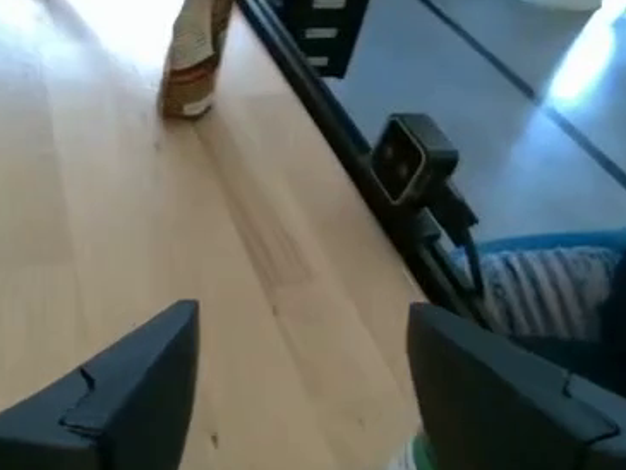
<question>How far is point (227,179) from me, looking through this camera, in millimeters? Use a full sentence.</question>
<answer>Point (227,179) lies at roughly 359 millimeters from the camera.</answer>
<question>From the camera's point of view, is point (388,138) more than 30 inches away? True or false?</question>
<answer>false</answer>
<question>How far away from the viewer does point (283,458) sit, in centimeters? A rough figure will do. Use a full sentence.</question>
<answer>Point (283,458) lies at roughly 25 centimeters from the camera.</answer>
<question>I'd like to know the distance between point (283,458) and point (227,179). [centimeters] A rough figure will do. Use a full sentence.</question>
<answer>A straight line from point (283,458) to point (227,179) would be 18 centimeters long.</answer>
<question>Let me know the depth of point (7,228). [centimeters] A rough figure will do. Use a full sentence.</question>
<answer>Point (7,228) has a depth from the camera of 29 centimeters.</answer>
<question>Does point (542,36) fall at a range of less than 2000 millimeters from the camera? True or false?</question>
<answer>false</answer>
